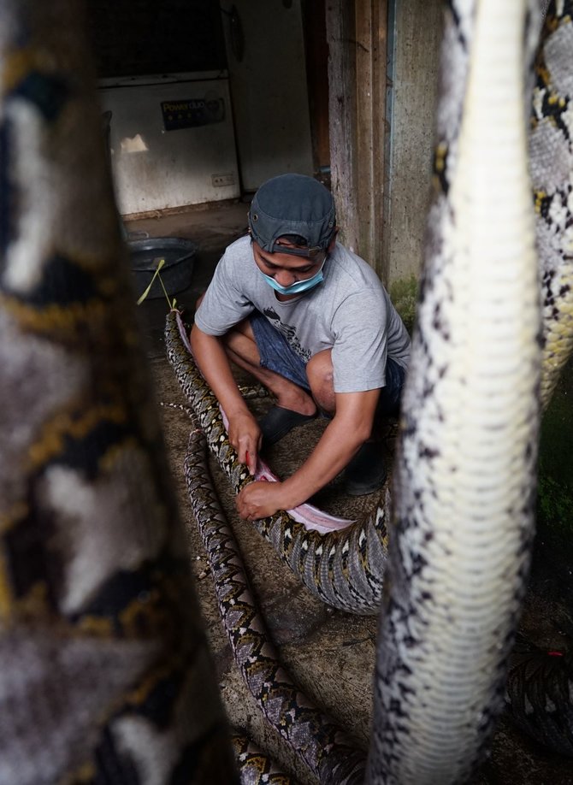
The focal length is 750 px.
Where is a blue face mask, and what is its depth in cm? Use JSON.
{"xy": [297, 283], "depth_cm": 174.4}
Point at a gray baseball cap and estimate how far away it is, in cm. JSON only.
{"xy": [292, 214], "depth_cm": 163.2}
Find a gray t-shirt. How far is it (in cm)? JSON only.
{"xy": [315, 314], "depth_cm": 188.1}
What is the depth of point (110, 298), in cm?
75.9
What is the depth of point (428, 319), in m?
0.89
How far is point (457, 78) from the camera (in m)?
0.81
